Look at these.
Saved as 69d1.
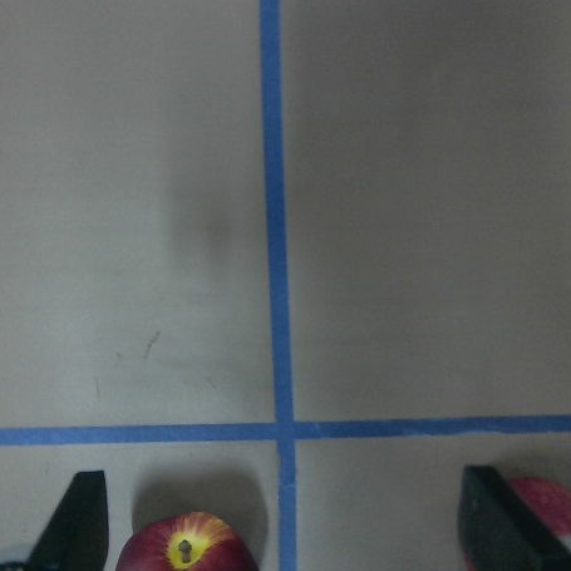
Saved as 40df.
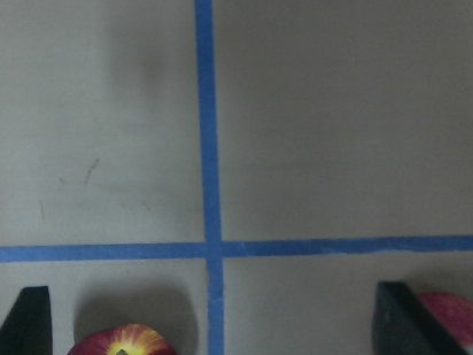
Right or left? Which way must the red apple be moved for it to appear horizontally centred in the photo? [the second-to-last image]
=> Right.
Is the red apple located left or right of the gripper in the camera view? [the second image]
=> Left.
